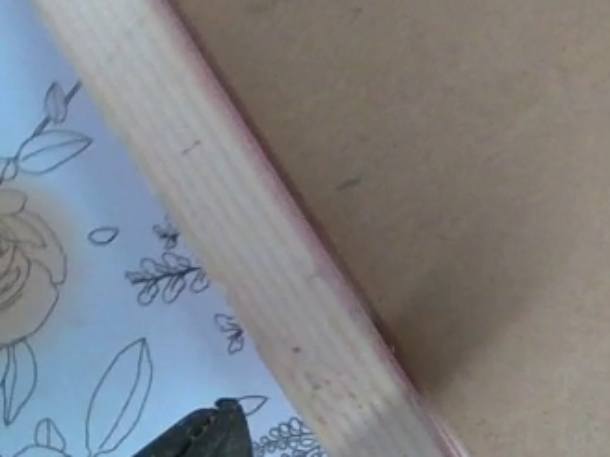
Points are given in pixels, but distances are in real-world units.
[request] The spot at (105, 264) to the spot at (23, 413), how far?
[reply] About 2.8 centimeters apart.
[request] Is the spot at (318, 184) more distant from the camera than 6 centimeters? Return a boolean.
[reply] true
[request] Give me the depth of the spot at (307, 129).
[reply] The camera is 12.9 centimeters from the spot at (307, 129).
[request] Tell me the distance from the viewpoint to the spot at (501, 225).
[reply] I'd say 12.9 centimeters.
